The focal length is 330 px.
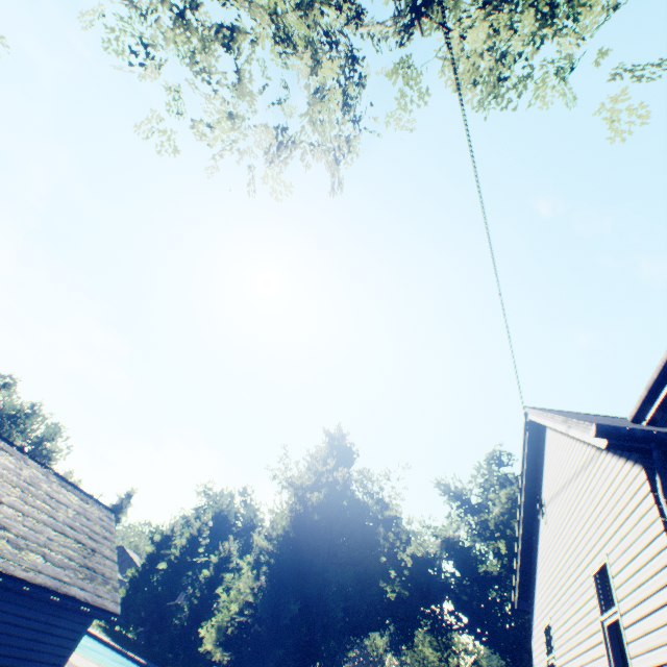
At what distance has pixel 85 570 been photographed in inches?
377

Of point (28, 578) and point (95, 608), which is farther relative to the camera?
point (95, 608)

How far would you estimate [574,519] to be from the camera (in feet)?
24.3

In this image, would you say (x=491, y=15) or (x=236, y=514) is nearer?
(x=491, y=15)

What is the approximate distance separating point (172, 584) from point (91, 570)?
40518 millimetres

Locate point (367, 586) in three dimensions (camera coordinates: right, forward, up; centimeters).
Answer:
(485, 4775, -3619)

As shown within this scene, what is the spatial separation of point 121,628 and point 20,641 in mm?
47095

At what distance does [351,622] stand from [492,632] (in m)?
17.3

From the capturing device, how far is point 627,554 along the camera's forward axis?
504cm

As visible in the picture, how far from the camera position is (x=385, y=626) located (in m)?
44.3

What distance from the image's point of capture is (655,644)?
4.25m

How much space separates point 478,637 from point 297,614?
23.4 meters

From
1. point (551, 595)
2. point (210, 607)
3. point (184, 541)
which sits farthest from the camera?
point (184, 541)

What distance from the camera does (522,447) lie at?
1140 centimetres

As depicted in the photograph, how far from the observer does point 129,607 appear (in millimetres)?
40031

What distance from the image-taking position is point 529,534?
11.4 metres

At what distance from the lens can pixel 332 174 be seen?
45.2 ft

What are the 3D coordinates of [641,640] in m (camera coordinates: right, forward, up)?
(4.21, 4.55, -4.19)

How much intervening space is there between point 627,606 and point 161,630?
168 feet

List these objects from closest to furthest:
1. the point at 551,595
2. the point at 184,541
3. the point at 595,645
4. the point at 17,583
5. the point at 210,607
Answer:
the point at 595,645 → the point at 17,583 → the point at 551,595 → the point at 210,607 → the point at 184,541

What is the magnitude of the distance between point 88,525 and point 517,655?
4850 cm

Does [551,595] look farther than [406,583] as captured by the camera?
No

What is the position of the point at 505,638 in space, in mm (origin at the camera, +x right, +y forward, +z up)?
(20122, 38906, -35563)
